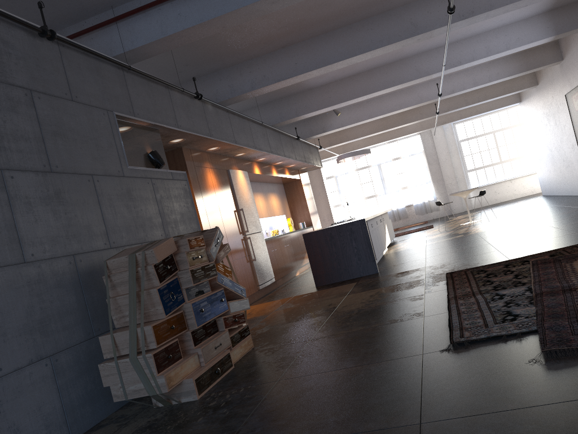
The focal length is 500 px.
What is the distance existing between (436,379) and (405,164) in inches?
763

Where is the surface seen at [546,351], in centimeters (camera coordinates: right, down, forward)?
(140, 73, 297)

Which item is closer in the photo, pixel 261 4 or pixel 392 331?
pixel 392 331

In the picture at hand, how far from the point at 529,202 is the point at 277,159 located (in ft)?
31.8

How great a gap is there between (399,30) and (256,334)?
5051mm

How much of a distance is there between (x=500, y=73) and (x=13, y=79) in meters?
11.7

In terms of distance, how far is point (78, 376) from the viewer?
3823mm

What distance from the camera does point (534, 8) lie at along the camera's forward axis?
9.38 metres

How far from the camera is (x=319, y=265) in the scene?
8.78 m

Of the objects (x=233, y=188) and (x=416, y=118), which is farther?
(x=416, y=118)

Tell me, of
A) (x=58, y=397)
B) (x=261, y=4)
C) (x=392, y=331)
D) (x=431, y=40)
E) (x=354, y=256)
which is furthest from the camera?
(x=431, y=40)

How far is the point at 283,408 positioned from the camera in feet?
10.4

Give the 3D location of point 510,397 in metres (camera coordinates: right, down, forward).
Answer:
(1.00, 0.84, 2.49)

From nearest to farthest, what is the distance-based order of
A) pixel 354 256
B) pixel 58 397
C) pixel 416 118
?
pixel 58 397
pixel 354 256
pixel 416 118

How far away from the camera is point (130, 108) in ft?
18.0

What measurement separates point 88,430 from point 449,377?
2698mm

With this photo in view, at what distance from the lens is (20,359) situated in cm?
337

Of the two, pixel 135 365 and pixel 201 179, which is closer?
pixel 135 365

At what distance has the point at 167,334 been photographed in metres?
3.90

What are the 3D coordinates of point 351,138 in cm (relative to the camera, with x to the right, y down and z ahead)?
(138, -298, 1662)

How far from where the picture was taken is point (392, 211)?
861 inches

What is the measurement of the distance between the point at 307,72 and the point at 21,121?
196 inches

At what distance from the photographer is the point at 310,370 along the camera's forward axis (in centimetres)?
383
